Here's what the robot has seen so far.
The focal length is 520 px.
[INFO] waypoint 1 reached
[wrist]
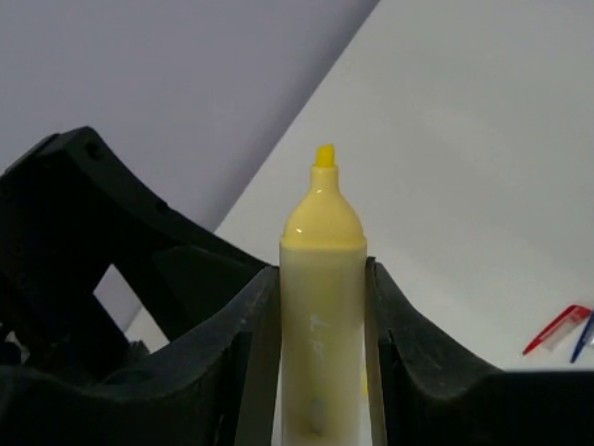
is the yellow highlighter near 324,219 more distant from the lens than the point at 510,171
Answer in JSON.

{"answer": false}

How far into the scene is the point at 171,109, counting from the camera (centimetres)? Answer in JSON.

{"answer_cm": 55.7}

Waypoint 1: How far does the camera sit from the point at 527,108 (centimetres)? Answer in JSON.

{"answer_cm": 39.9}

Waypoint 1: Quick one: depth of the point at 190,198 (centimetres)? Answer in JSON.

{"answer_cm": 61.9}

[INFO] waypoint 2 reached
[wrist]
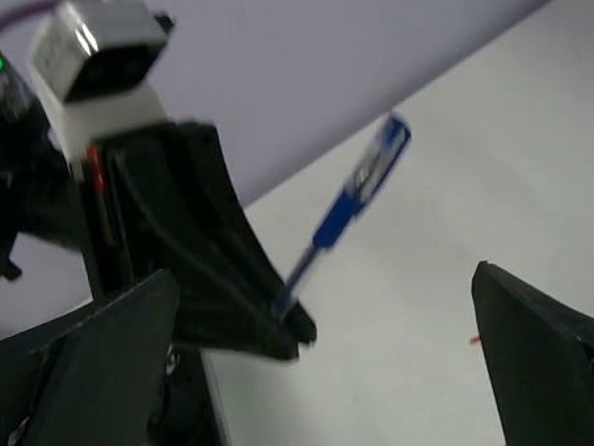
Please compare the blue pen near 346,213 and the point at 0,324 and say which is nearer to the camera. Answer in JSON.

{"answer": "blue pen near 346,213"}

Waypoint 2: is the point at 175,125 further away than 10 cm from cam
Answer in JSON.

{"answer": true}

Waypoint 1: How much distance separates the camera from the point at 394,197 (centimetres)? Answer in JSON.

{"answer_cm": 45.9}

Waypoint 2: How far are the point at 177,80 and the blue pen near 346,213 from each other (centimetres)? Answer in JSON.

{"answer_cm": 48.9}

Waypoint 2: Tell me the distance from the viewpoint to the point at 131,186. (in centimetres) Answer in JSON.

{"answer_cm": 23.3}

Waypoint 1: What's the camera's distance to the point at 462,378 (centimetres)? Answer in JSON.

{"answer_cm": 7.1}

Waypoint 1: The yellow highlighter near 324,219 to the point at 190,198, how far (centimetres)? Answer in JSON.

{"answer_cm": 50.1}

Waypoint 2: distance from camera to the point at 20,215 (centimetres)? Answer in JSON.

{"answer_cm": 30.9}

